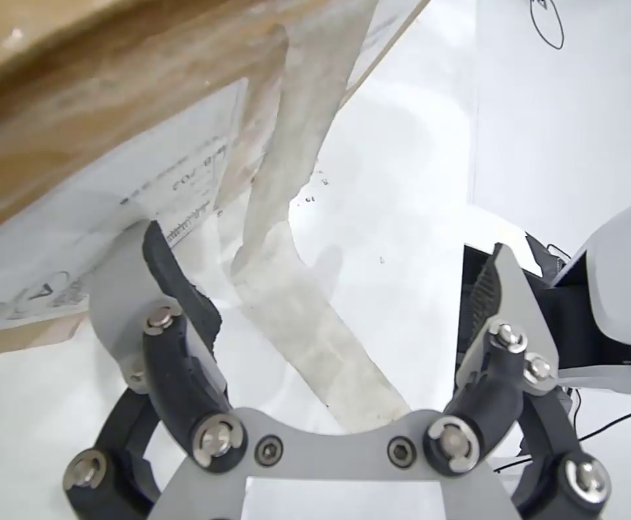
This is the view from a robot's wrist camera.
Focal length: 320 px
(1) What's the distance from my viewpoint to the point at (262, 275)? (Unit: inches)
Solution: That's 8.6 in.
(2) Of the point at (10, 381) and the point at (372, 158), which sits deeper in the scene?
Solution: The point at (372, 158) is the farther one.
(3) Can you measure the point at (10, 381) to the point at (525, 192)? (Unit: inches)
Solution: Roughly 70.3 in in a straight line.
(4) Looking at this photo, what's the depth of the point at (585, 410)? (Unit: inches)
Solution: Its depth is about 51.2 in.
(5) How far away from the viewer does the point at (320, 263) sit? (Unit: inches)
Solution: It's 9.4 in away.
